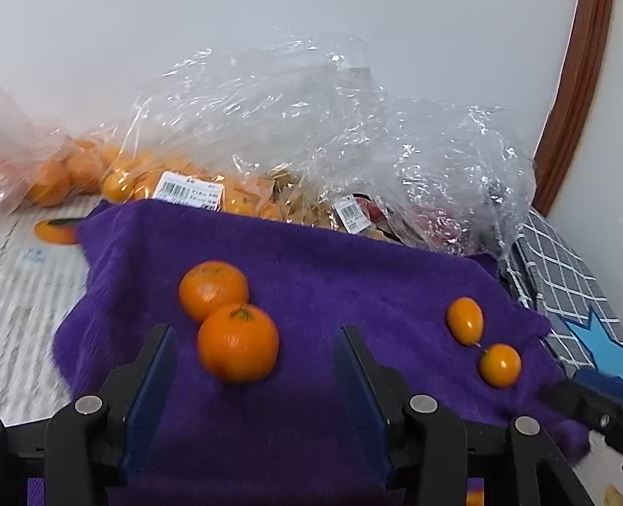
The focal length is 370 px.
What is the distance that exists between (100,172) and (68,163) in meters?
0.033

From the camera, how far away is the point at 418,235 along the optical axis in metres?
0.387

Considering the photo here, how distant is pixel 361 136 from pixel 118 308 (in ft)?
1.010

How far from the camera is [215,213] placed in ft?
0.881

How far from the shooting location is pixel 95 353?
135mm

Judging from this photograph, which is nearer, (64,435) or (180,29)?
(64,435)

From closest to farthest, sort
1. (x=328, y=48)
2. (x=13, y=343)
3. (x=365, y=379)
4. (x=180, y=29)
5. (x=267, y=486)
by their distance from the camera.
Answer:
(x=365, y=379) < (x=267, y=486) < (x=13, y=343) < (x=328, y=48) < (x=180, y=29)

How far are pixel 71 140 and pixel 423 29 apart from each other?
445 mm

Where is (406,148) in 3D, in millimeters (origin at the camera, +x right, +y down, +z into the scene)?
(110, -116, 400)

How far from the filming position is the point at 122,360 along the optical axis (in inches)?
5.99

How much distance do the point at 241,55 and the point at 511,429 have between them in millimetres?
340

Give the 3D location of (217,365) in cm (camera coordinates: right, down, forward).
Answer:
(-4.5, 5.6, 17.4)

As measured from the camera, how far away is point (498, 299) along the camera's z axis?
32.5 cm

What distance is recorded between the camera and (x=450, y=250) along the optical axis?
1.315ft

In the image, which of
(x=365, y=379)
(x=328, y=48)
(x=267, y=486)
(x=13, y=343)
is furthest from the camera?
(x=328, y=48)

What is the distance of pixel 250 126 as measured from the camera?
347mm

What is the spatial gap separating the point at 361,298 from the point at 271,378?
0.118 m

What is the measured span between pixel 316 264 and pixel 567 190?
1.987 ft

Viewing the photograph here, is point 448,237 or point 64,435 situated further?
point 448,237

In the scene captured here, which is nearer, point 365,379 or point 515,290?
point 365,379

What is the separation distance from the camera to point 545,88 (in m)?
0.546

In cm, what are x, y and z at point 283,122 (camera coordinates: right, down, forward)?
(-2.6, -13.3, 36.1)

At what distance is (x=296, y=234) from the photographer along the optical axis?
293 mm
